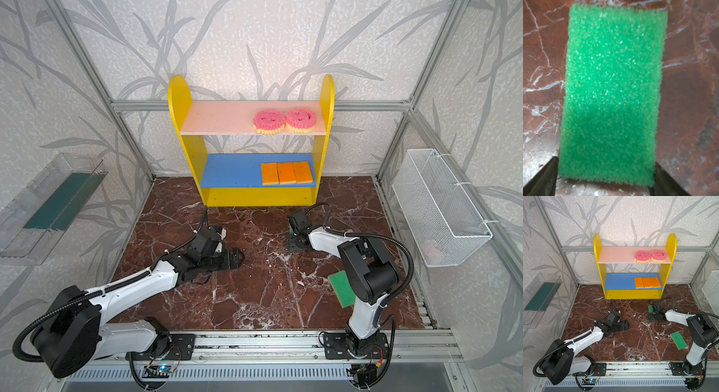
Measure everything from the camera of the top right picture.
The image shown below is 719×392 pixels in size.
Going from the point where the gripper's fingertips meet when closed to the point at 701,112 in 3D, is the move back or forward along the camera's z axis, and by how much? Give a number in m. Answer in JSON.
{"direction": "forward", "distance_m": 0.018}

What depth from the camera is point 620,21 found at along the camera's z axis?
7.8 centimetres

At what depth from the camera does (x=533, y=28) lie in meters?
0.085

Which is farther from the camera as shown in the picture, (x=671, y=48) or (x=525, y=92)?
(x=671, y=48)

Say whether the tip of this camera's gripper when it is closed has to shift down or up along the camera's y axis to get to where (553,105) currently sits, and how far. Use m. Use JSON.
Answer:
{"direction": "up", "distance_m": 0.045}

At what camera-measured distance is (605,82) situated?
2.90 inches

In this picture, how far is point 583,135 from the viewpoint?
72 mm

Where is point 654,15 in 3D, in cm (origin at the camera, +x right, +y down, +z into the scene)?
(2.2, -5.3, 8.2)

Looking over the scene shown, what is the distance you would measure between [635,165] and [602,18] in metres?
0.098

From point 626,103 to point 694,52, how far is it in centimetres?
8.0

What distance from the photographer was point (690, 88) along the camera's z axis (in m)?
0.110

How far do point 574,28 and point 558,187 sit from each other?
12.3cm

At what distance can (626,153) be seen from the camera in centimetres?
7.7

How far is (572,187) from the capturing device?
0.092m

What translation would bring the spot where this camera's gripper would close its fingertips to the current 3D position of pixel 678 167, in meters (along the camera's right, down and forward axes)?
(0.066, 0.007, 0.015)

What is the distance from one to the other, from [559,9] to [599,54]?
62 mm

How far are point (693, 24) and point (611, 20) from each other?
77mm

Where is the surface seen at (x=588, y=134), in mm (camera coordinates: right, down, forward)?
(-22, 24, 72)

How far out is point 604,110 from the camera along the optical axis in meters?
0.074

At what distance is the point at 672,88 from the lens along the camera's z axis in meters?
0.107

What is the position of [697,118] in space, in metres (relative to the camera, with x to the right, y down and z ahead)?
(0.065, 0.017, 0.111)

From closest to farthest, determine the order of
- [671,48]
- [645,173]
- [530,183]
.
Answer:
[530,183]
[645,173]
[671,48]

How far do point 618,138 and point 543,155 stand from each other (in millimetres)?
71

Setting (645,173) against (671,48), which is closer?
(645,173)

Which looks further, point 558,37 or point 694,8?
point 694,8

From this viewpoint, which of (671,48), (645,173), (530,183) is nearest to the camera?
(530,183)

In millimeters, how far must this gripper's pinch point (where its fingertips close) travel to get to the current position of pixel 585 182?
24
